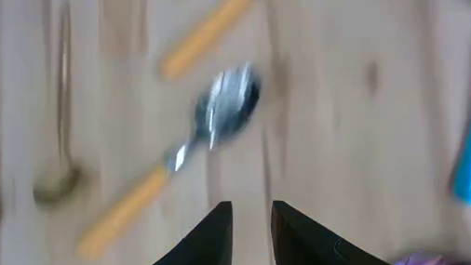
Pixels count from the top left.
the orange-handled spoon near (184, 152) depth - 23 cm
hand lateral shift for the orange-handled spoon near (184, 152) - Left 4 cm
